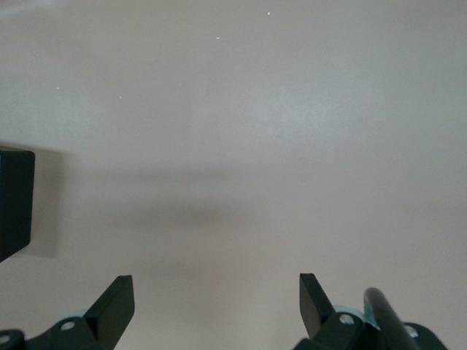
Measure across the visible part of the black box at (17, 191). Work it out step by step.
Physical span ≈ 22.4 cm
Endpoints: (17, 149), (17, 251)
Span in pixels = 251 - 149 = 102 px
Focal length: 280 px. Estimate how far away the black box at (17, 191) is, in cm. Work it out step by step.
Distance from the camera = focal length × physical span / span in pixels = 280 × 22.4 / 102 = 61.5 cm
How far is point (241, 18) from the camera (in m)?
0.57
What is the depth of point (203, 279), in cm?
64.9
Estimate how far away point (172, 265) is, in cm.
64.7
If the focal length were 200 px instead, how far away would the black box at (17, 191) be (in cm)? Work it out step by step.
Distance from the camera = focal length × physical span / span in pixels = 200 × 22.4 / 102 = 43.9 cm
